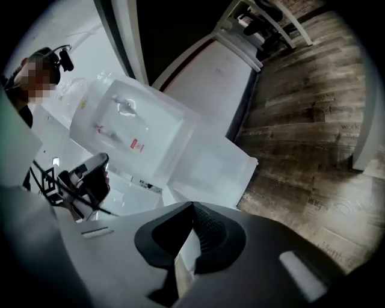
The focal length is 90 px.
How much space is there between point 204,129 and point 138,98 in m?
0.27

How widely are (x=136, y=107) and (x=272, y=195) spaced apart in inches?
24.60

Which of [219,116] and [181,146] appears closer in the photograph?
[181,146]

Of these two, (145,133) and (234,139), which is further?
(234,139)

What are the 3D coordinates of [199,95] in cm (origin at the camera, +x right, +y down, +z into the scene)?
(4.7, -42.5, 58.3)

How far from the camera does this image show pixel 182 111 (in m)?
0.29

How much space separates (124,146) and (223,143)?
15.45 inches

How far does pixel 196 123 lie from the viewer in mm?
303

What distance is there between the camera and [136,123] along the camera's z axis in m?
0.27

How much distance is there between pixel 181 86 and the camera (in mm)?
543

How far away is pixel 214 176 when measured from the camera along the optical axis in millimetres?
387

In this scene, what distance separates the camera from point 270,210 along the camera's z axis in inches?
10.50

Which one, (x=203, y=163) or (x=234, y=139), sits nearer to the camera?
(x=203, y=163)

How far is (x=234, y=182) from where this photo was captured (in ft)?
1.33

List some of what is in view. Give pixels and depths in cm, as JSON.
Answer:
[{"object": "open door", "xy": [210, 169], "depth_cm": 38.2}]

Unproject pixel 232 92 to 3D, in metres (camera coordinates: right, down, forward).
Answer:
(0.335, -0.528, 0.645)

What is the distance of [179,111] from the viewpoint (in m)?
0.28

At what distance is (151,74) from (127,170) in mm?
482
